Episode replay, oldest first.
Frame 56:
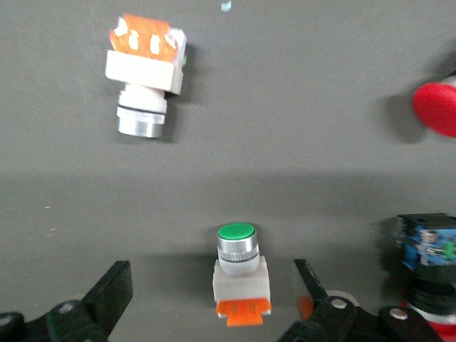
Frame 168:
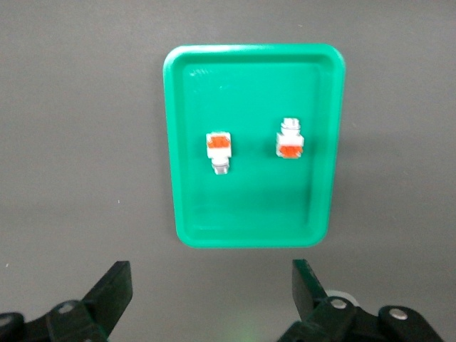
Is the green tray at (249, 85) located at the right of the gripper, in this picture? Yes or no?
yes
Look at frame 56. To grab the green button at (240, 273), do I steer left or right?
That's right.
